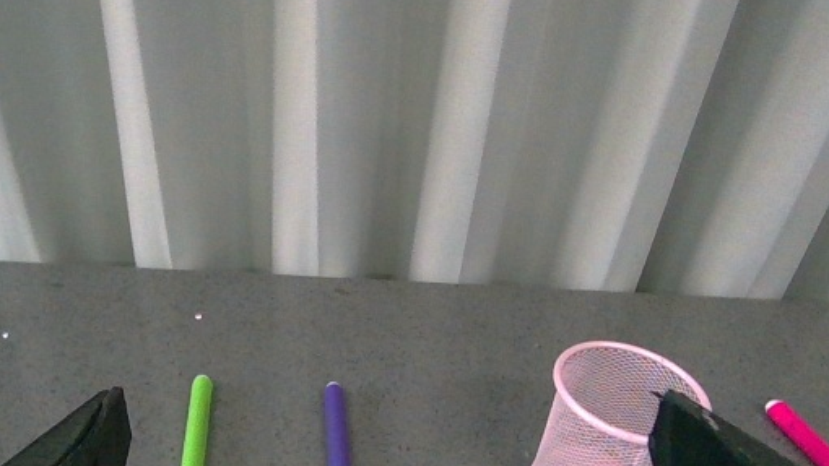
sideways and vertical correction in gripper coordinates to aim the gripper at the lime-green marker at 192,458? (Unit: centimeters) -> You'd move 9.9 cm left and 25.6 cm down.
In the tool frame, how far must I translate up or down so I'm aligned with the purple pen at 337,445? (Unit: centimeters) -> You'd move 26.2 cm down.
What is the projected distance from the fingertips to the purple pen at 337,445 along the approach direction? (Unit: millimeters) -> Around 262 mm forward.
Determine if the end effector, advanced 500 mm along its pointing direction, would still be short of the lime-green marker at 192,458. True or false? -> False
